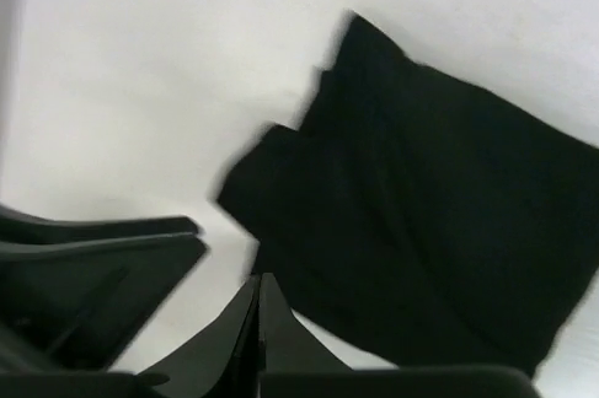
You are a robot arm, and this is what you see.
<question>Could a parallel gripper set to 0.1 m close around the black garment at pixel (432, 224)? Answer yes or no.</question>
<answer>No.</answer>
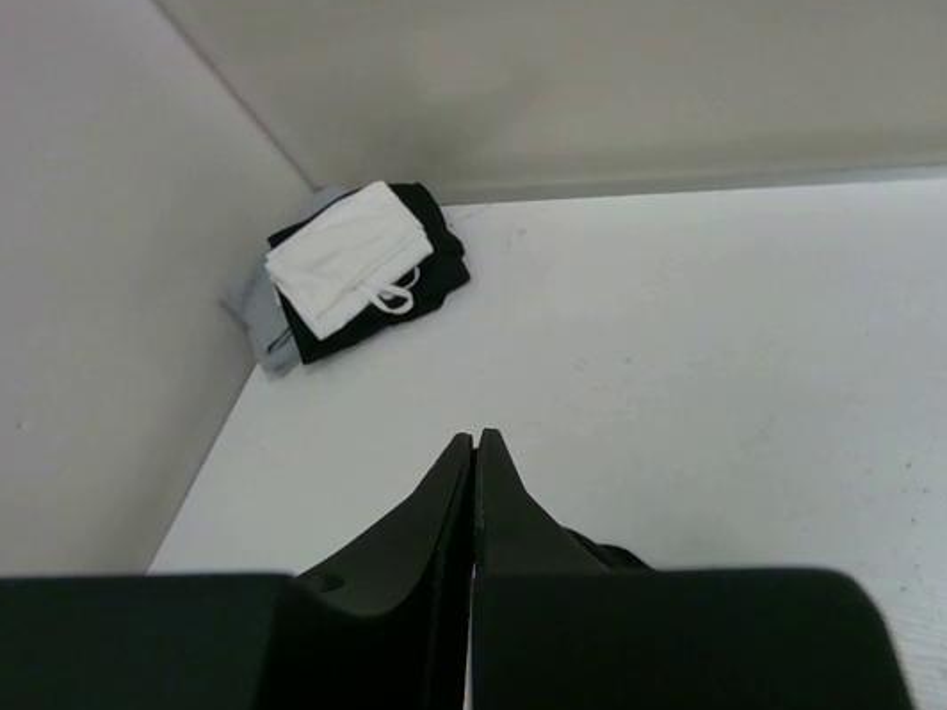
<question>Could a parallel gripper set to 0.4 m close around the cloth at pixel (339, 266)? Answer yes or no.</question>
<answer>Yes.</answer>
